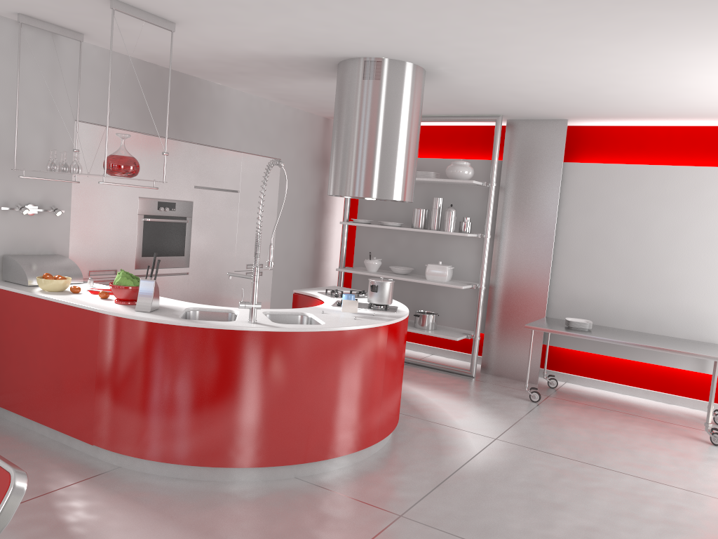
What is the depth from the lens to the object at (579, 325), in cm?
558.9
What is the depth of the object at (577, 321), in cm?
558.6
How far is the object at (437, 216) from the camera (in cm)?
630.8
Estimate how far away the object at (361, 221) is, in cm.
675.2
